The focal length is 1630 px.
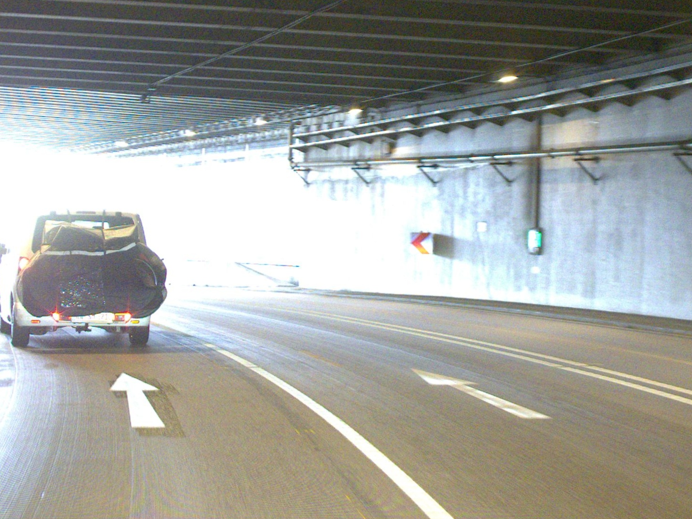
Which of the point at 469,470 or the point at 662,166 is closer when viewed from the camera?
the point at 469,470

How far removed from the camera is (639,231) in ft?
98.3

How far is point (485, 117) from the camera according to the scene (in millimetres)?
36922

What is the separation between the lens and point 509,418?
13.7 meters

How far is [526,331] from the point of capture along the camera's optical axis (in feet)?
82.5

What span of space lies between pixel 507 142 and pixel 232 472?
25.9m

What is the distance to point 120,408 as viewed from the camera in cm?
1436

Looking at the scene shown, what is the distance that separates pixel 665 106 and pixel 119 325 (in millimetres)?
12771

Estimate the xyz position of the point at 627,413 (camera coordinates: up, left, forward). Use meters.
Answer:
(-1.31, -2.40, 13.95)

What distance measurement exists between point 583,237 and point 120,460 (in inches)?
868

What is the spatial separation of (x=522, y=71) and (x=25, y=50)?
382 inches

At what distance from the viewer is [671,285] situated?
93.8 feet

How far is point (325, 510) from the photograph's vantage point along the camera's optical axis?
927 cm

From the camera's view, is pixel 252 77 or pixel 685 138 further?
pixel 252 77

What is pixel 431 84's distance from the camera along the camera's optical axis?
36.9m

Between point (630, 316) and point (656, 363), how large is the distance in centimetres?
928

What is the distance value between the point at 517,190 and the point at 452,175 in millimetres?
3512

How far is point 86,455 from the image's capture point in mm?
11439

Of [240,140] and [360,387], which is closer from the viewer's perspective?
[360,387]

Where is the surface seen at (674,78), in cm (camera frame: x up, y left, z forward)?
(315, -576, 2879)

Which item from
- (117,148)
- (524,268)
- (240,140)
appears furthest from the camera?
(117,148)

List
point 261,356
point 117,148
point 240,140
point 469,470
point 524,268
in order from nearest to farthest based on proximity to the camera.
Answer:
point 469,470 < point 261,356 < point 524,268 < point 240,140 < point 117,148

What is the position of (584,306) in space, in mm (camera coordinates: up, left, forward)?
(-926, -4664, 32073)
